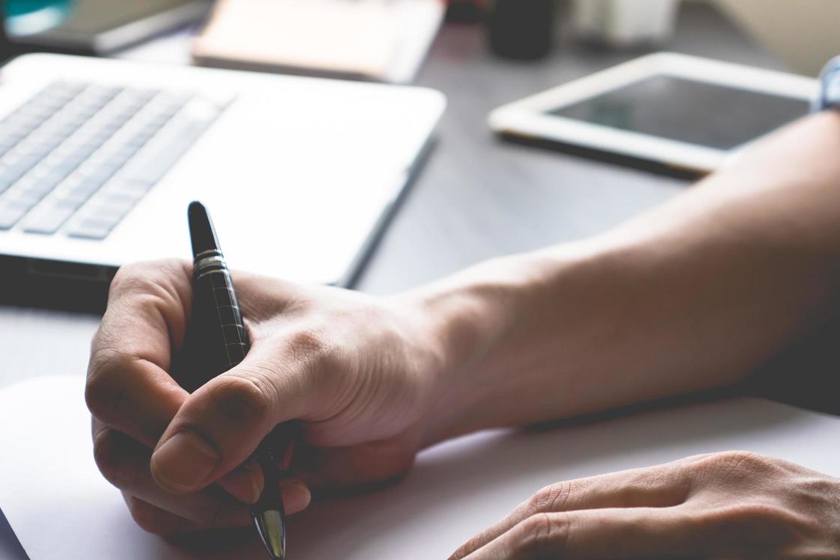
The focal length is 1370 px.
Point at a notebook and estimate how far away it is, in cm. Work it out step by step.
Pixel: (320, 30)
Endpoints: (201, 32), (434, 30)
Span in pixels = √((434 − 201)² + (32 − 30)²) = 233 px
Real span ≈ 15.6 cm
Depth = focal length × real span ÷ span in pixels = 1370 × 15.6 ÷ 233 = 91.7 cm
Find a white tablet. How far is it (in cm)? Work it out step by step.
Pixel: (663, 111)
Endpoints: (488, 121), (808, 102)
Span in pixels = √((808 − 488)² + (121 − 102)²) = 321 px
Real span ≈ 19.4 cm
Depth = focal length × real span ÷ span in pixels = 1370 × 19.4 ÷ 321 = 82.8 cm
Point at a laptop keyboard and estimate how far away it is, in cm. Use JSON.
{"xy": [60, 161], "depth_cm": 69.7}
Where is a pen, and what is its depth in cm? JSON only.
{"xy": [226, 353], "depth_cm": 54.1}
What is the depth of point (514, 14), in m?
0.93
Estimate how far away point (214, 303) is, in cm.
55.2
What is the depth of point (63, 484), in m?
0.56
